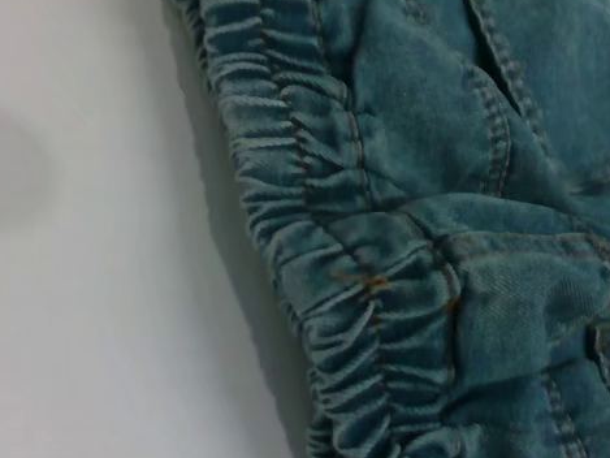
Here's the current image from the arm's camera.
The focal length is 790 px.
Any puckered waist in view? yes
